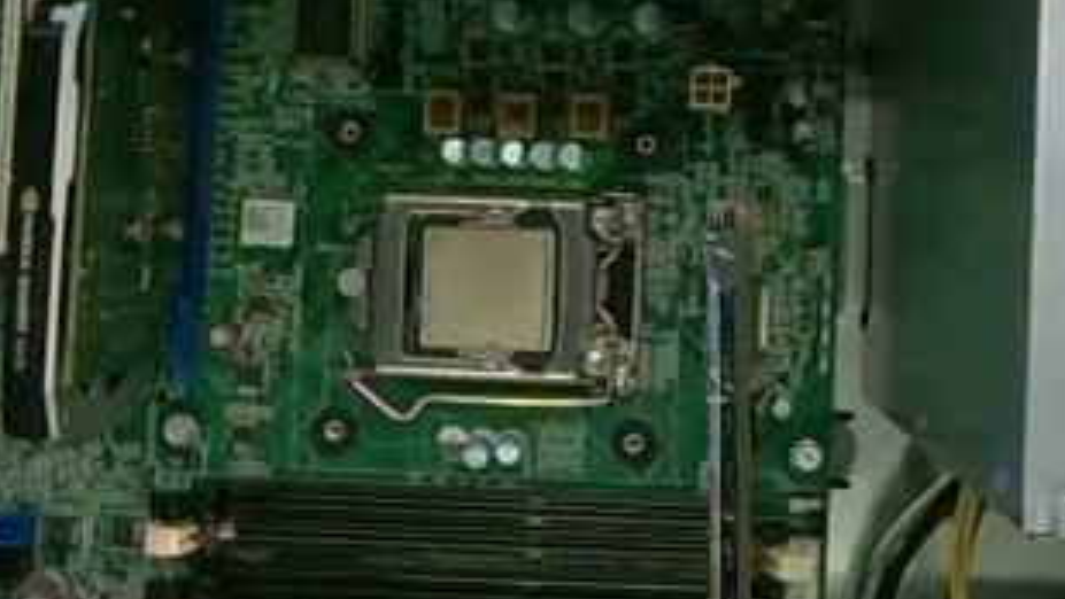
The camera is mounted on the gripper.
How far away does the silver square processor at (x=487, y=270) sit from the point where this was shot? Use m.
0.338 meters
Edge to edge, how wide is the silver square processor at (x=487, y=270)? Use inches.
1.3 inches
